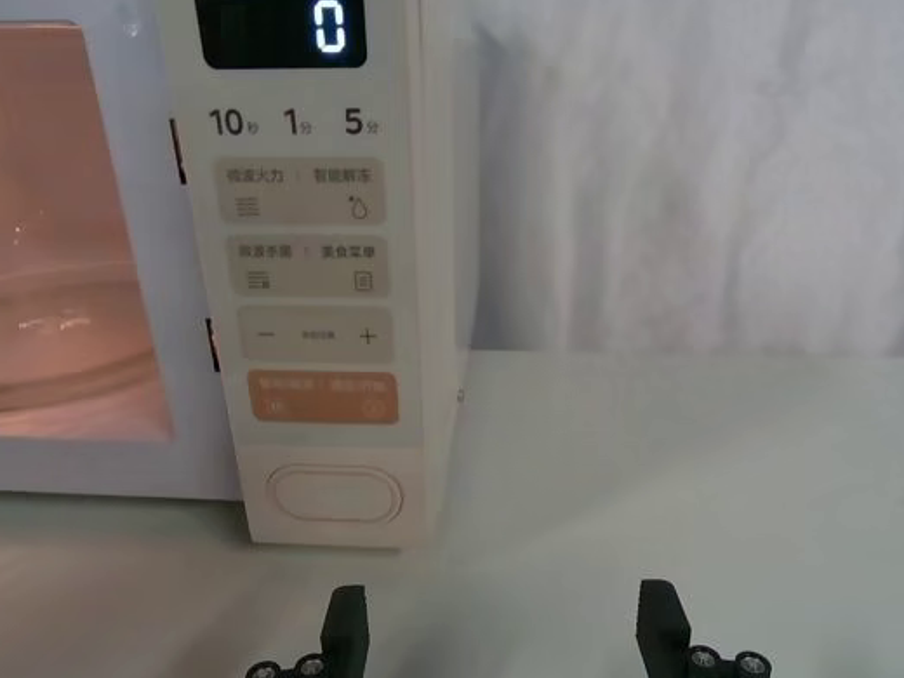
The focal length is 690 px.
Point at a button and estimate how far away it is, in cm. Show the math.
Location: (334, 496)
Endpoints: (268, 490), (402, 498)
Apparent span = √((402 - 268)² + (498 - 490)²) = 134 px
Real span ≈ 5.7 cm
Distance from the camera = focal length · real span / apparent span = 690 · 5.7 / 134 = 29.4 cm
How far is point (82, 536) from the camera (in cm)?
32.8
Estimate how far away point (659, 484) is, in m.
0.37
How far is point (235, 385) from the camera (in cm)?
26.9
